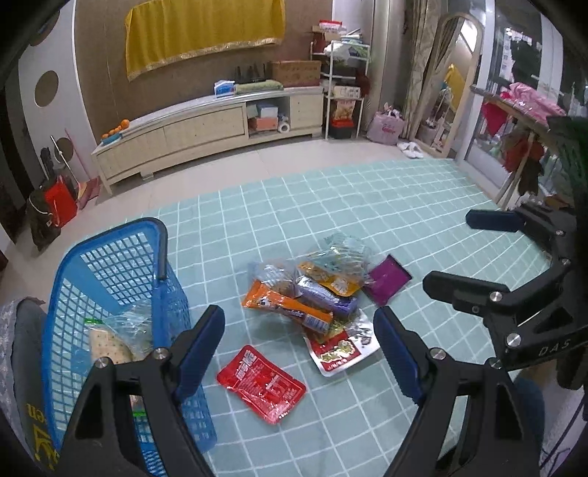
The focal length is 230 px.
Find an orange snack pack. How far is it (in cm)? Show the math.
Location: (260, 297)
Edge pixels: (248, 292), (329, 327)
Span in the image = √((329 - 248)² + (327 - 292)²) = 88 px
True span ≈ 10.0 cm
Distance from the camera = focal length × true span / span in the image = 230 × 10.0 / 88 = 26.1 cm
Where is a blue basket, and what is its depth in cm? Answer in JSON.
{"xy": [119, 267], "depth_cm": 22.3}
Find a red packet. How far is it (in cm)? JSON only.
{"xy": [270, 391], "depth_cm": 20.6}
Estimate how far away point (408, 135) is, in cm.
162.4
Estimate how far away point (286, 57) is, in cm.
125.0
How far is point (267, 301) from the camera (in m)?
0.242
